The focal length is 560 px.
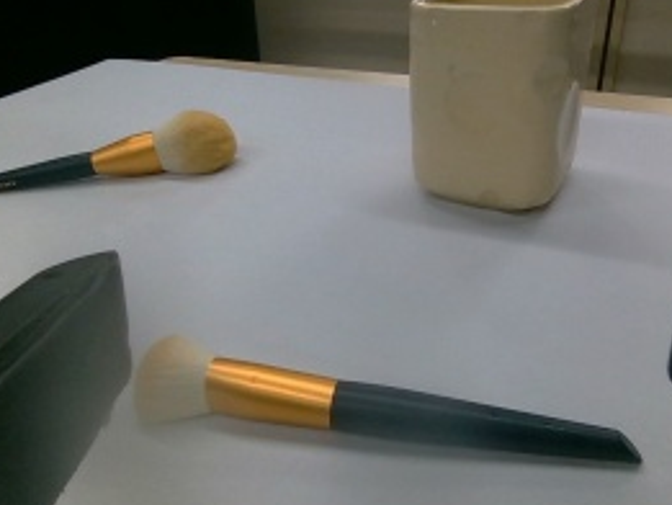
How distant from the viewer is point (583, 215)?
0.979 ft

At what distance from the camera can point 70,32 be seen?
125.3 cm

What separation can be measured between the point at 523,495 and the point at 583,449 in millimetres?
24

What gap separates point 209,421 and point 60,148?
0.334 metres

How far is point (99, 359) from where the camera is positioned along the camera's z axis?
8.3 cm

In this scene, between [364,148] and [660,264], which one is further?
[364,148]

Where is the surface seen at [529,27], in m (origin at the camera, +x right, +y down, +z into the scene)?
(0.087, -0.101, 0.246)

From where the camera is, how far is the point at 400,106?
46.2cm

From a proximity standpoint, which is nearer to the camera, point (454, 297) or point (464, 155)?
point (454, 297)

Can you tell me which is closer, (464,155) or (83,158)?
(464,155)

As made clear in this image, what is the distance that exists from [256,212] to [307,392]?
16.1 cm

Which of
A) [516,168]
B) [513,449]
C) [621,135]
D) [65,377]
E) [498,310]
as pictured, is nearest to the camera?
[65,377]

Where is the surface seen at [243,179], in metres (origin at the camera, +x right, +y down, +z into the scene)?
(-0.061, -0.049, 0.372)

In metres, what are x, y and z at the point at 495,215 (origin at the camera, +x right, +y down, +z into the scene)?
(0.088, -0.021, 0.307)

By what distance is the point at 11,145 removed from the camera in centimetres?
46.5

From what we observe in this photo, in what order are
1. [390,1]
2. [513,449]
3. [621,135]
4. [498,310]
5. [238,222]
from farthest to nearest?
[390,1] > [621,135] > [238,222] > [498,310] > [513,449]

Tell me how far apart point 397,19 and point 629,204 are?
1.408 m

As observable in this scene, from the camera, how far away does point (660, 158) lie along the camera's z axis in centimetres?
34.4

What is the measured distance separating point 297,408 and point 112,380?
0.115 metres

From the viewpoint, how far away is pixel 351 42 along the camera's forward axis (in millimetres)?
1673

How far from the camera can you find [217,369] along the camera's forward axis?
0.202 m

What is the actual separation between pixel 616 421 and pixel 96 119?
1.564 feet

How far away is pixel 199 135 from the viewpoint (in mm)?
371
